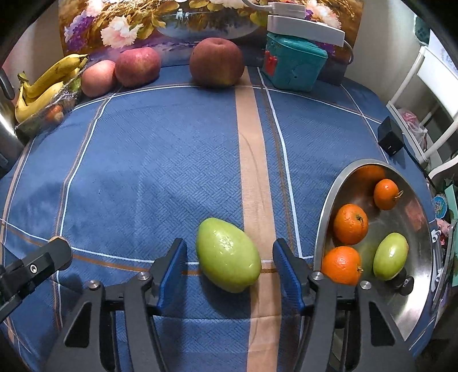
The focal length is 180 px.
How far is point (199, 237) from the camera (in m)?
0.111
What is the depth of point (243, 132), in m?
0.172
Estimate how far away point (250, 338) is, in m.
0.103
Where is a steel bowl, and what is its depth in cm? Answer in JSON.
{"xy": [353, 186], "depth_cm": 14.7}
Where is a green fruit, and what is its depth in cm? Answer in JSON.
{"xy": [229, 260], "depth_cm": 9.9}
